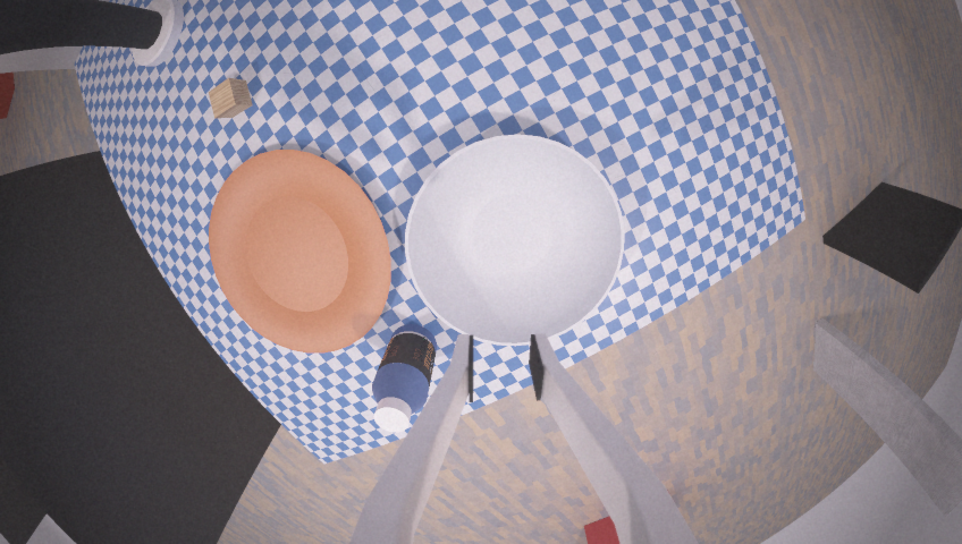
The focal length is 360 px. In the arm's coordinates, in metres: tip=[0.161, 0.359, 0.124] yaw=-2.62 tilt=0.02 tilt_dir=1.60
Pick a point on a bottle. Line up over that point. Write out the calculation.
Bottle: pixel (404, 376)
Where the gripper would land: (490, 232)
Error right in the image ~ -0.076 m
Error up in the image ~ -0.105 m
Image right, in the arm's axes = (cos(yaw), sin(yaw)) = (cos(-2.62), sin(-2.62)) = (-0.867, -0.498)
Image up, in the arm's axes = (-sin(yaw), cos(yaw)) = (0.498, -0.867)
Move = error right * image right + error up * image up = -0.076 * (-0.867, -0.498) + (-0.105) * (0.498, -0.867) = (0.014, 0.129) m
Goal = tip + move = (0.161, 0.359) + (0.014, 0.129) = (0.175, 0.488) m
Distance to move = sqrt(0.014**2 + 0.129**2) = 0.130 m
Lined up before the move (within 0.02 m)? 0.130 >= 0.02, so no
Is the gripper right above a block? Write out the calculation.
Block: pixel (229, 98)
Where the gripper would land: (490, 232)
Error right in the image ~ -0.251 m
Error up in the image ~ 0.150 m
Image right, in the arm's axes = (cos(yaw), sin(yaw)) = (cos(-2.62), sin(-2.62)) = (-0.867, -0.498)
Image up, in the arm's axes = (-sin(yaw), cos(yaw)) = (0.498, -0.867)
Move = error right * image right + error up * image up = -0.251 * (-0.867, -0.498) + 0.150 * (0.498, -0.867) = (0.292, -0.005) m
Goal = tip + move = (0.161, 0.359) + (0.292, -0.005) = (0.453, 0.354) m
Distance to move = sqrt(0.292**2 + (-0.005)**2) = 0.292 m
Lined up (within 0.02 m)? 0.292 >= 0.02, so no
